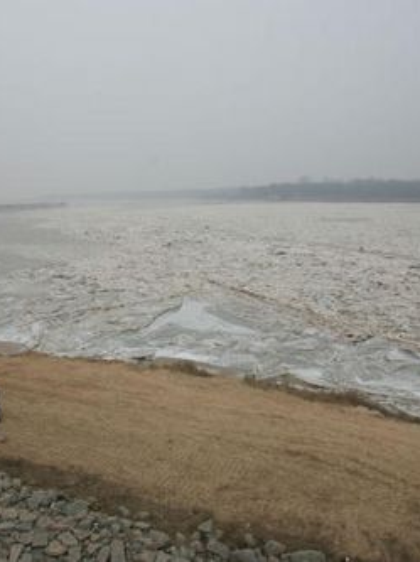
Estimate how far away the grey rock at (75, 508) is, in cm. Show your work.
Edges: (62, 508), (88, 508)
True span ≈ 36.6 cm
Span in the image = 88 - 62 = 26 px
Focal length ≈ 460 px
Depth = focal length · true span / span in the image = 460 · 36.6 / 26 = 647.5 cm
